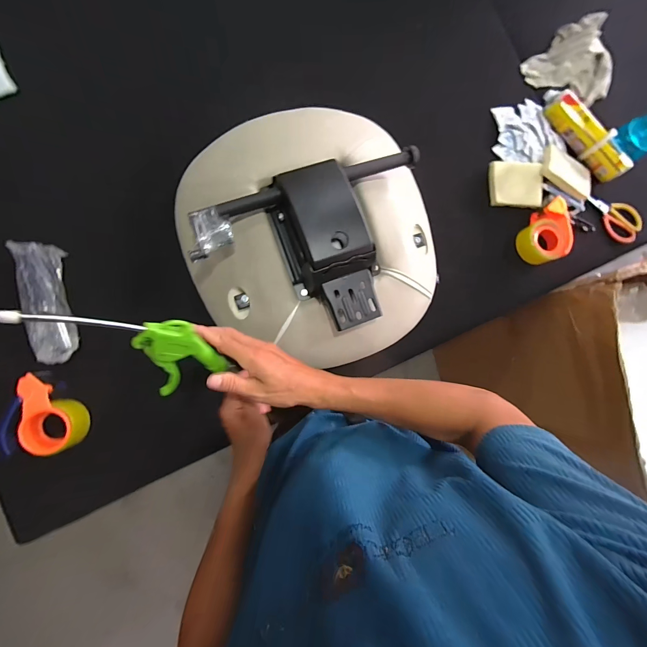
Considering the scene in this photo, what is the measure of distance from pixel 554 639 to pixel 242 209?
60.0cm

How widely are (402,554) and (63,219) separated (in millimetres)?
1323

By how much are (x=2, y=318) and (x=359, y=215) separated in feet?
1.48

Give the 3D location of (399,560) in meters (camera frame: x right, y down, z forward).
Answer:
(0.057, 0.177, 0.230)

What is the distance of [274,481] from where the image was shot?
0.52 m

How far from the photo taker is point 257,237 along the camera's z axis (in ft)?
1.90

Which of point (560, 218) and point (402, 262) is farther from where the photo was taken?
point (560, 218)

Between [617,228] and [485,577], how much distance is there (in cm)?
98.7

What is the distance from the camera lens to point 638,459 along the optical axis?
62.9cm

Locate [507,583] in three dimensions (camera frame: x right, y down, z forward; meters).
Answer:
(0.118, 0.166, 0.196)

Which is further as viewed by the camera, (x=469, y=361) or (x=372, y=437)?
(x=469, y=361)

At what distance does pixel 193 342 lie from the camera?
0.35 m

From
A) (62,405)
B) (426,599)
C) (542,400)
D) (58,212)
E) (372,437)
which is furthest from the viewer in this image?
(58,212)

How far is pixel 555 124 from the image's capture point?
2.609 ft

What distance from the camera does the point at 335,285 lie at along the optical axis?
1.806ft

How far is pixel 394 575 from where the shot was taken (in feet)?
0.71

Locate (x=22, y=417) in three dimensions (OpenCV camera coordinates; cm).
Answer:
(-52.3, 16.4, 53.4)

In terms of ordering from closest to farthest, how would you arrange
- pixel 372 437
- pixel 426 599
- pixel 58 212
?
pixel 426 599 < pixel 372 437 < pixel 58 212

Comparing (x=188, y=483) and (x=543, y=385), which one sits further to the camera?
(x=188, y=483)

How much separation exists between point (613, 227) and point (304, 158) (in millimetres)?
823

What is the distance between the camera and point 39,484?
56.6 cm

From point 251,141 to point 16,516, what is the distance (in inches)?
34.51

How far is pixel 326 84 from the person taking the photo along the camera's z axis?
2.01 m
